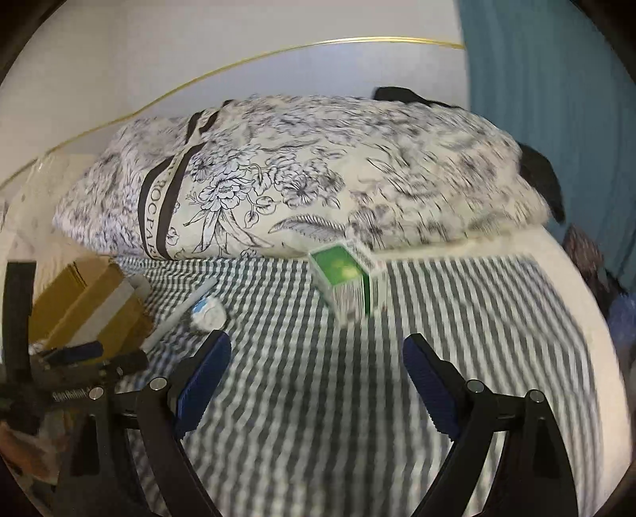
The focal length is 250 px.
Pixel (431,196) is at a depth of 40 cm.
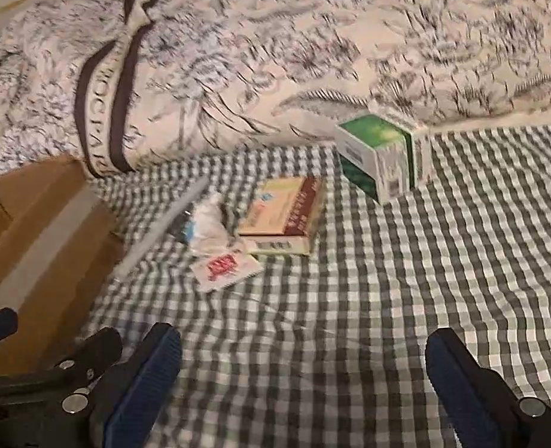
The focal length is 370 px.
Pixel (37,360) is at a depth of 28 cm.
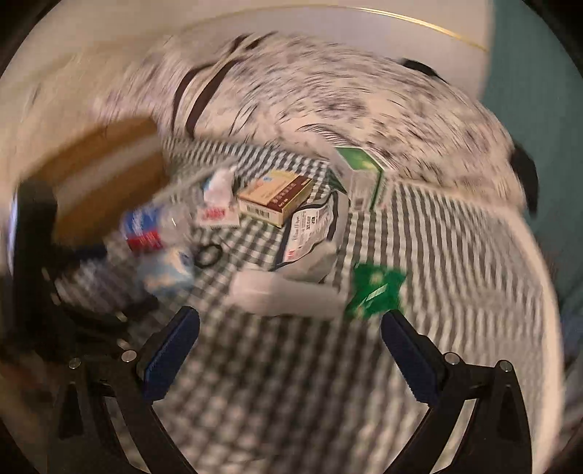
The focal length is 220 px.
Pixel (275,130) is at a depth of 42 cm.
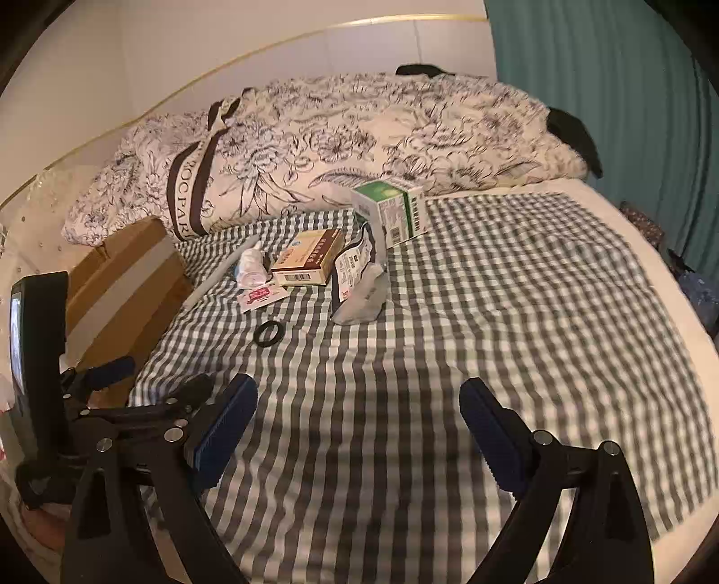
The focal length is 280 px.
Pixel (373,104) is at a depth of 52 cm.
